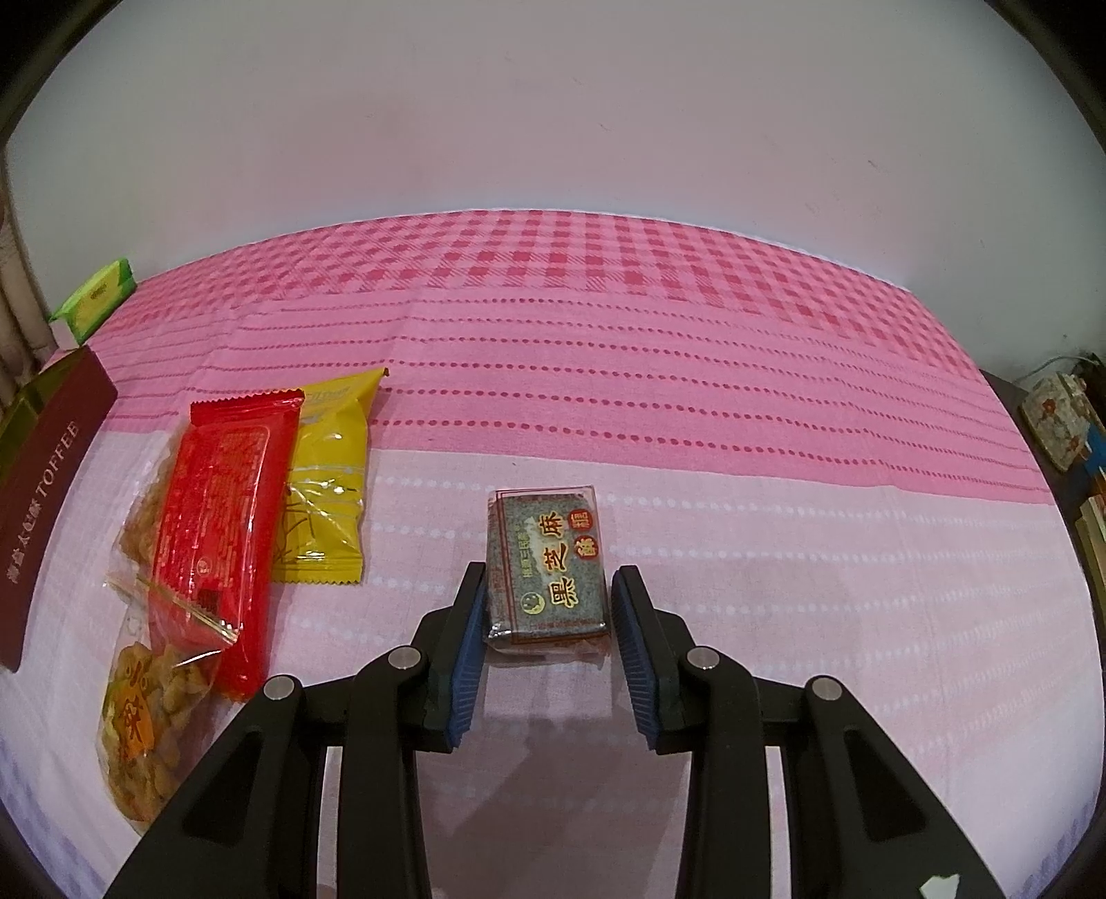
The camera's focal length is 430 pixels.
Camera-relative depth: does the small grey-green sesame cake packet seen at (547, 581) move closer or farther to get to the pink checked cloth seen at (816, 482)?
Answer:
Farther
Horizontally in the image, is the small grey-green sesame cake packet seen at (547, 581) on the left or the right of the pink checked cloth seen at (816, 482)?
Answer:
Left
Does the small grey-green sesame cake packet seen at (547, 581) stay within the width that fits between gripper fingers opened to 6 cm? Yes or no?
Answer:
Yes
